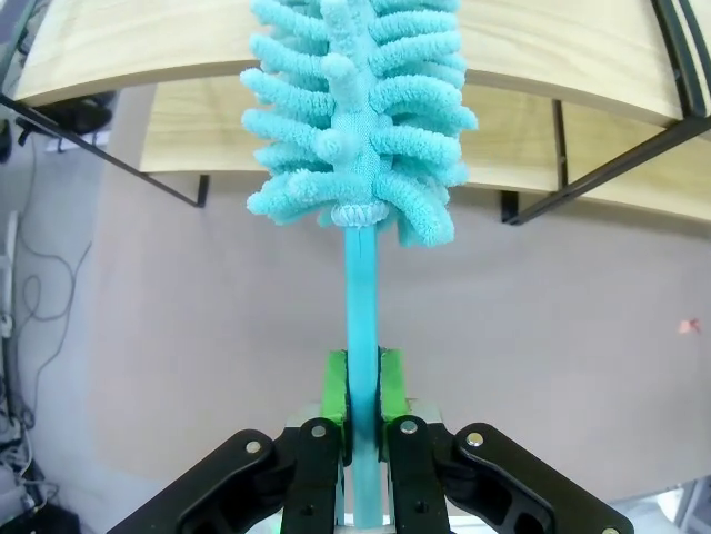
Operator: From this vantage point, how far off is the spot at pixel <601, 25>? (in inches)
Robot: 6.3 inches.
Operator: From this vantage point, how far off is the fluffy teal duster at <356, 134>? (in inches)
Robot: 4.6 inches.
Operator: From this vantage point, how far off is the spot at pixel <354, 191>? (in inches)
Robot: 4.8 inches.
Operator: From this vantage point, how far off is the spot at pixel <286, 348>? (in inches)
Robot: 19.6 inches.
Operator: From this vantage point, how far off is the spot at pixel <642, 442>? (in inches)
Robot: 18.7 inches.
